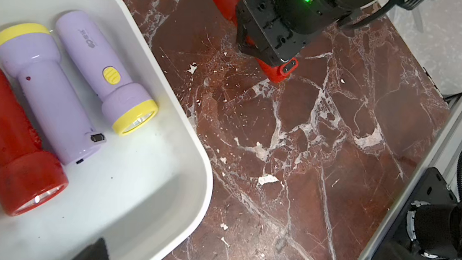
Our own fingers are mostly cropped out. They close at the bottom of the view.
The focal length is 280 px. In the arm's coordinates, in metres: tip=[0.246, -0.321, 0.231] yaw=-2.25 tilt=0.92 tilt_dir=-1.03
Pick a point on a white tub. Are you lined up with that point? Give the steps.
White tub: at (121, 196)
Going straight down, the gripper lands at: (155, 232)
Error right in the image ≈ -0.032 m
Error up in the image ≈ 0.030 m
Image right, in the arm's axes = (cos(yaw), sin(yaw)) = (cos(-2.25), sin(-2.25)) = (-0.628, -0.778)
Image up, in the arm's axes = (-sin(yaw), cos(yaw)) = (0.778, -0.628)
Move = error right * image right + error up * image up = -0.032 * (-0.628, -0.778) + 0.030 * (0.778, -0.628) = (0.043, 0.006) m
Goal = tip + move = (0.246, -0.321) + (0.043, 0.006) = (0.289, -0.315) m
Length of the move = sqrt(0.043^2 + 0.006^2) = 0.043 m
Lined up (within 0.02 m)? 0.043 >= 0.02, so no
